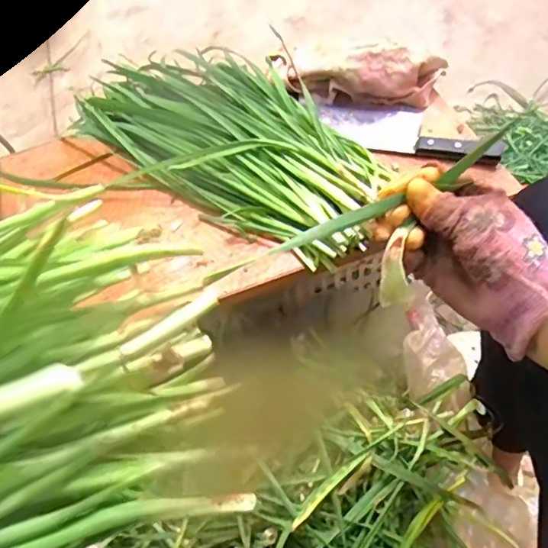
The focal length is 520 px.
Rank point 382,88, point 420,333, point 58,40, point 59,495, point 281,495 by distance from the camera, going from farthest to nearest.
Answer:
point 58,40 > point 382,88 > point 420,333 > point 281,495 > point 59,495

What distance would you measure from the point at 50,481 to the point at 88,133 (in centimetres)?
60.2

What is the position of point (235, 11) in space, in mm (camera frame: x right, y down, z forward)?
(-110, -749, 1468)

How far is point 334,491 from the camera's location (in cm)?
55.2

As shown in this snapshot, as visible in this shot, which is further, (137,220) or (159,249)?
(137,220)

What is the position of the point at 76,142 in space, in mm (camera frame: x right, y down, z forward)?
(-285, -190, 744)

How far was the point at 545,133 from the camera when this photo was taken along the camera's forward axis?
39.62 inches

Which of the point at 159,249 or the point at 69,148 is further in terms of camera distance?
the point at 69,148

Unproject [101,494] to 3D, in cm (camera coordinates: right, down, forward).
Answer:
(-8.6, 11.0, 25.8)

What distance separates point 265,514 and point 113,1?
1.520 m

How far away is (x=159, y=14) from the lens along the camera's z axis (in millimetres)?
1504

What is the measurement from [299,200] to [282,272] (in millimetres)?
82

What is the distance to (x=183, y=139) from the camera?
2.205ft

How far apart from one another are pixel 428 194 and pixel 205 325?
45.6 centimetres

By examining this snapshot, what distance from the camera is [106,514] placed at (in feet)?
0.847

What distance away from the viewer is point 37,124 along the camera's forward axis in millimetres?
1261

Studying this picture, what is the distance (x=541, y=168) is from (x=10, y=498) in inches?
36.24

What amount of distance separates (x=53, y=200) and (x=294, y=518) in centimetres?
41.0

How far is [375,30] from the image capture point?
1317 mm

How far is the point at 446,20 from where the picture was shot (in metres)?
1.329

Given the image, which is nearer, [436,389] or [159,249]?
[159,249]

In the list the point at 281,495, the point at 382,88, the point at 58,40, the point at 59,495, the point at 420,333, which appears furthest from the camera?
the point at 58,40

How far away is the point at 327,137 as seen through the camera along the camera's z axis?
62.2 centimetres
